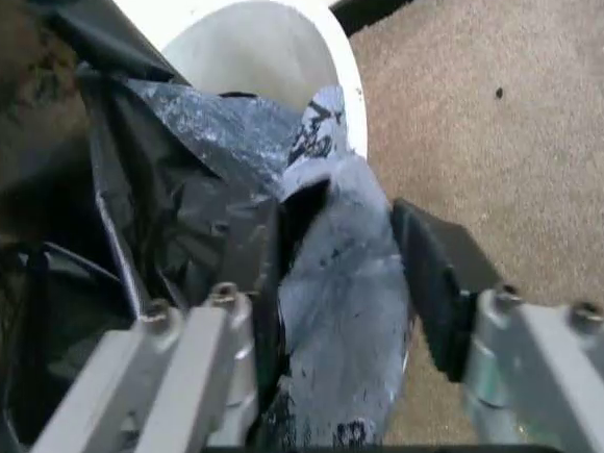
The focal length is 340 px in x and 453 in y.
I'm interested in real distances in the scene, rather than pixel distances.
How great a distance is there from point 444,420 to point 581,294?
0.16m

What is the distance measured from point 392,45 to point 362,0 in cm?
7.0

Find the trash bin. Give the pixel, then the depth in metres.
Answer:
(261, 52), 0.275 metres

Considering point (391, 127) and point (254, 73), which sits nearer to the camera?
point (254, 73)

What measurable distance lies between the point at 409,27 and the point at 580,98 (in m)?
0.23

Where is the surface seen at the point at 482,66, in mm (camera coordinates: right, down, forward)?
(239, -159, 440)

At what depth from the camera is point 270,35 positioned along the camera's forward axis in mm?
257

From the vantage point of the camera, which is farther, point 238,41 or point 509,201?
point 509,201

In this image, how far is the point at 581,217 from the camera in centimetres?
34.1

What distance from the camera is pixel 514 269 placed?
35.3 centimetres

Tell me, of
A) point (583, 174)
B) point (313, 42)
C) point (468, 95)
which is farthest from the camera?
point (468, 95)

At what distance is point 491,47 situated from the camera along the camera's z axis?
1.450ft

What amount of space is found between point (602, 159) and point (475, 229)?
0.13 m

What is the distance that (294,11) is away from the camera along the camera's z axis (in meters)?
0.22

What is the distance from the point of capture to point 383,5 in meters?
0.53

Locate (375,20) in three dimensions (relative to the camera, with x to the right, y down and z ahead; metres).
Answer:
(0.119, -0.251, 0.542)

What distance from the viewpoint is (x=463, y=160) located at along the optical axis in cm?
41.5

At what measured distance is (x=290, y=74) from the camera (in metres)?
0.27

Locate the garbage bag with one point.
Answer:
(179,167)
